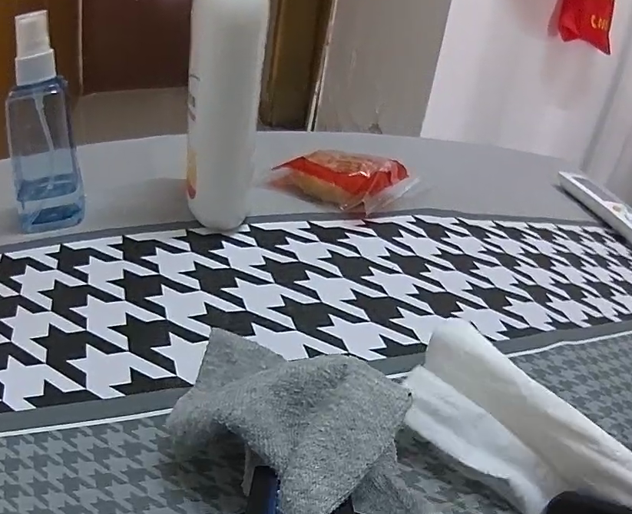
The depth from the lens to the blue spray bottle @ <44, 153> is 230 mm.
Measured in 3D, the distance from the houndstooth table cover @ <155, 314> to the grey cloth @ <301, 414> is 105 mm.
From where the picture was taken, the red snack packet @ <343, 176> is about 301 mm away.
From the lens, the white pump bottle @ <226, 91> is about 221 mm away.
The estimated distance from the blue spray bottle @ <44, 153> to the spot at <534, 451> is 275 mm.
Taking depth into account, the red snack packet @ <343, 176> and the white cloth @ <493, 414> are 187 mm apart.
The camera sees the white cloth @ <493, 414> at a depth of 153 mm.
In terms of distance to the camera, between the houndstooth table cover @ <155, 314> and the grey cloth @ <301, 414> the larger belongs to the houndstooth table cover.
